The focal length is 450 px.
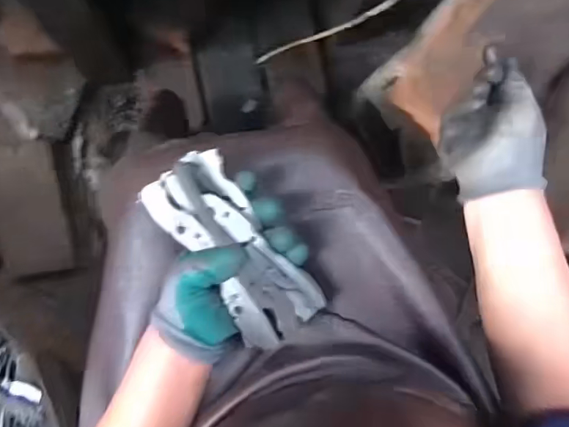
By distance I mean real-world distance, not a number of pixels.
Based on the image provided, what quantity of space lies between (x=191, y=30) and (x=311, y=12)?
23.3 cm

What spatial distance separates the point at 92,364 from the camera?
458 millimetres

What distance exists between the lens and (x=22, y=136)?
85.8 cm

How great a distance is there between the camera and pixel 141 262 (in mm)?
432

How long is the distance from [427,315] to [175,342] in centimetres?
22.8

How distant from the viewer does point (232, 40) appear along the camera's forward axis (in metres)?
0.85

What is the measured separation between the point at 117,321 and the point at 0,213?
0.53m

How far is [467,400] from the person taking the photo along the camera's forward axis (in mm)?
381

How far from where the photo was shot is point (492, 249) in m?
0.38

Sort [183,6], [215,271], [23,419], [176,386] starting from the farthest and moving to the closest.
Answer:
[183,6]
[23,419]
[176,386]
[215,271]

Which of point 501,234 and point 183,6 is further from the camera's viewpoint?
point 183,6

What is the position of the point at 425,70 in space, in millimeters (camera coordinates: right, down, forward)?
(158, -160, 501)

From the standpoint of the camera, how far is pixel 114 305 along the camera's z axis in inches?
17.43

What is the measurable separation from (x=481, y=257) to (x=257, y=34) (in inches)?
25.05

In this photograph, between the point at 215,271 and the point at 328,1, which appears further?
the point at 328,1

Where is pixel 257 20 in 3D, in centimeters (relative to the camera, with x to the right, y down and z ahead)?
(-5.0, -36.0, 84.1)

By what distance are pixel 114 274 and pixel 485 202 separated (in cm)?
35.3

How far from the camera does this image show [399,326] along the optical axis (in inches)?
16.45

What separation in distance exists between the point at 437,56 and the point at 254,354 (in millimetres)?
375

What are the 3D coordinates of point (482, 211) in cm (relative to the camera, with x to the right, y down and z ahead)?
(17.1, -0.2, 38.7)

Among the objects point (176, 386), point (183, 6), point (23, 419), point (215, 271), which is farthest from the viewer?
point (183, 6)

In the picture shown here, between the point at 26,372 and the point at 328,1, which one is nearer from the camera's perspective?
the point at 26,372

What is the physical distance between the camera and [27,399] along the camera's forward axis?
60.5 cm
